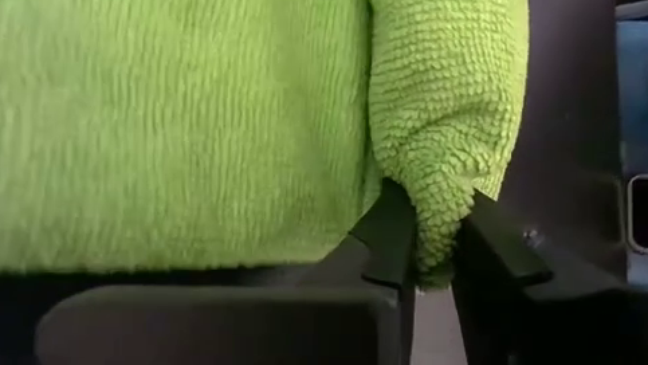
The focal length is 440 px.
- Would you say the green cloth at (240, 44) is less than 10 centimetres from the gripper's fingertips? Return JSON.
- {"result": true}
